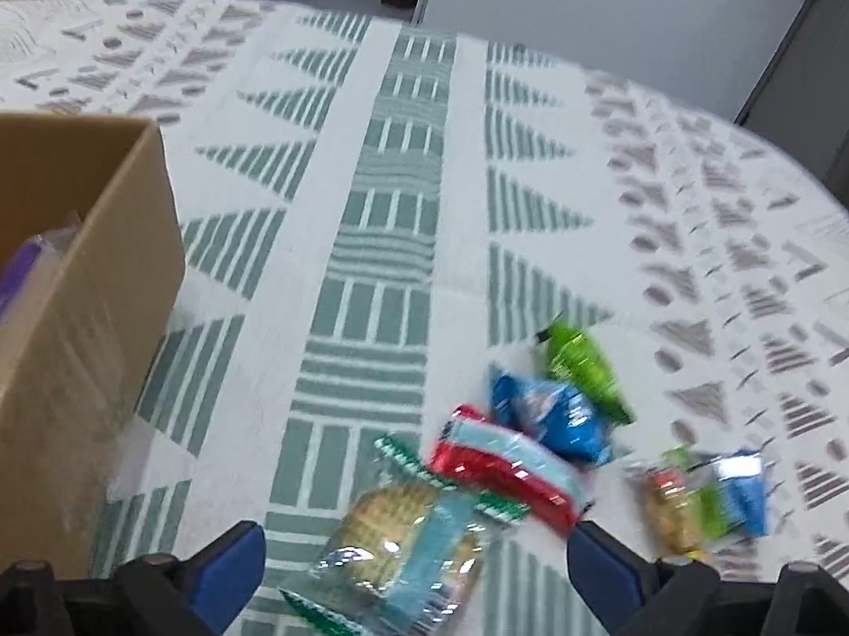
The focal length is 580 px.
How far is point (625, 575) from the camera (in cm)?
10.4
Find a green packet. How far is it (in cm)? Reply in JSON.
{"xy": [582, 358], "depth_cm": 24.2}
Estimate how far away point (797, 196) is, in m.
0.433
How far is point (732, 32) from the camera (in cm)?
111.4
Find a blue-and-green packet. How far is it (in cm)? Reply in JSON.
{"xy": [738, 492], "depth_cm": 22.7}
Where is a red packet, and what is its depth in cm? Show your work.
Location: (508, 468)
Endpoints: (442, 435), (584, 506)
Span in the image = √((584 − 442)² + (506 − 435)²) = 159 px
Actual span ≈ 6.4 cm
Distance from the camera = focal length × actual span / span in the image = 580 × 6.4 / 159 = 23.3 cm
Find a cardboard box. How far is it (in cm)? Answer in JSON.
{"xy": [60, 370], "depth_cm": 13.1}
